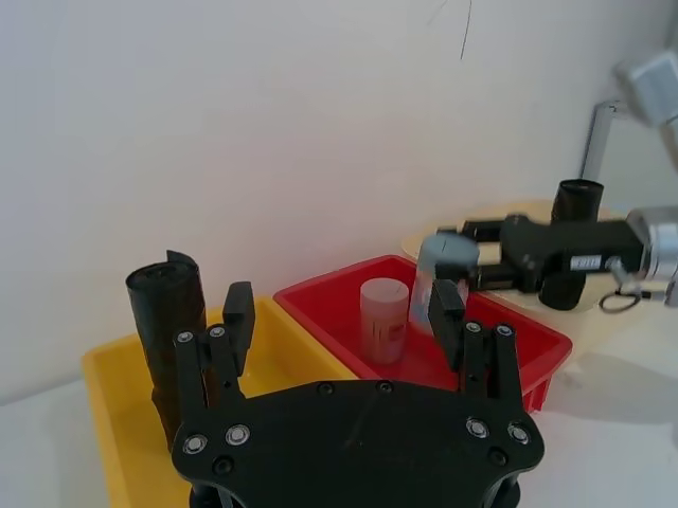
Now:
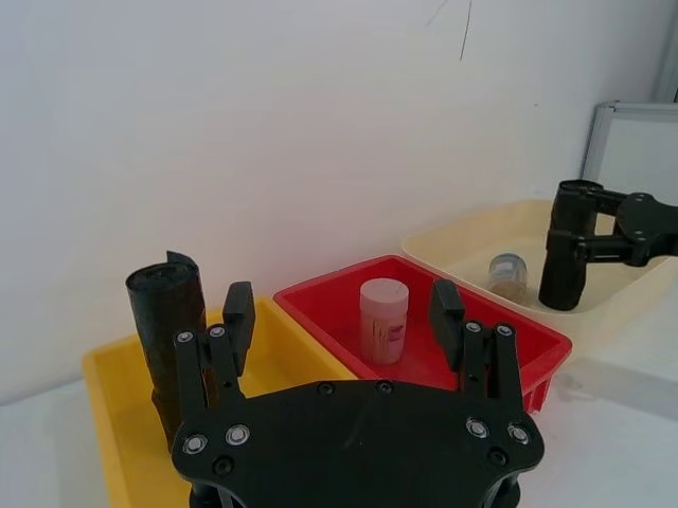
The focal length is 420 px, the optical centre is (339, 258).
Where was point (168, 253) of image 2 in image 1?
[169, 252]
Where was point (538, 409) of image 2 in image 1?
[538, 408]
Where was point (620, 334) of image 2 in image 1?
[620, 334]
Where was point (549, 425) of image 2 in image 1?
[549, 425]
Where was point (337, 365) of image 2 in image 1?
[337, 365]
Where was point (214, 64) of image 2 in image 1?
[214, 63]
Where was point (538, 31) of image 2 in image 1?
[538, 30]
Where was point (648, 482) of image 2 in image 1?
[649, 481]
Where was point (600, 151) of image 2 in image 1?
[599, 151]
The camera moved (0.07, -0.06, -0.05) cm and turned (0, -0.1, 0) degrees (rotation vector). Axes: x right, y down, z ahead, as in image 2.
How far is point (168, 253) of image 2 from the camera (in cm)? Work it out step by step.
In image 1: (169, 252)
Lens distortion: small
With the camera's turn undone = (169, 252) rotated by (0, 0.1, 0) degrees = (170, 252)
Shift in x = 170 - 168 = 2 px, too small to triangulate
Depth: about 32.6 cm
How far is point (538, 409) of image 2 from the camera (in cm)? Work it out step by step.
In image 1: (538, 408)
Lens distortion: small
With the camera's turn undone = (538, 408) rotated by (0, 0.1, 0) degrees = (539, 408)
Shift in x = 539 - 538 = 1 px, too small to triangulate
Depth: about 37.6 cm
